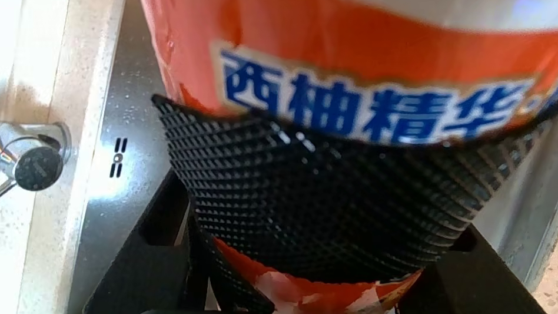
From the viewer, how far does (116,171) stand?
448 millimetres

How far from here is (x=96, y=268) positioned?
0.465 meters

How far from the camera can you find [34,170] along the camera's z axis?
1.141 ft

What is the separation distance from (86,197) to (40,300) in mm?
164

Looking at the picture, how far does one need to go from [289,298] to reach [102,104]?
1.315 feet

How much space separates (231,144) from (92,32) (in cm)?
42.4

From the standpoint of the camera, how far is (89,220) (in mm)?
442

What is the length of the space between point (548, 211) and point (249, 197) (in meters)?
0.182

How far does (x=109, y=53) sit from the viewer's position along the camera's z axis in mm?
408

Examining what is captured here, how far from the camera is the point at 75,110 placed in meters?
0.421

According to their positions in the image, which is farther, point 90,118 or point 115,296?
point 90,118

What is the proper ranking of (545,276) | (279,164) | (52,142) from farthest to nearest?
(52,142) > (545,276) > (279,164)

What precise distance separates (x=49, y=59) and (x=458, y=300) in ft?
1.627

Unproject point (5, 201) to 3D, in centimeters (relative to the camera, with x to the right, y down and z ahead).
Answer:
(-33.9, 5.6, 45.5)

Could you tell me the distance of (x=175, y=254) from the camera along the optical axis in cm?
9.0

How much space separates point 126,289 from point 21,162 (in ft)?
1.082

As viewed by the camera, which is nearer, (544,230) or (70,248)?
(544,230)

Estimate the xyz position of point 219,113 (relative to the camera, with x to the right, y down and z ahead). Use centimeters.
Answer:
(-1.0, -0.7, 6.0)

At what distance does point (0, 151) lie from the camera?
0.352 metres

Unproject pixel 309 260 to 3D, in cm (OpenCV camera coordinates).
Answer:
(0.6, 2.0, 7.3)

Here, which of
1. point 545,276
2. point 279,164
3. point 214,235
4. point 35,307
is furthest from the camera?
point 35,307

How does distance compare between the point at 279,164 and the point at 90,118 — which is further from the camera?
the point at 90,118

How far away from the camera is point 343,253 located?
0.232ft
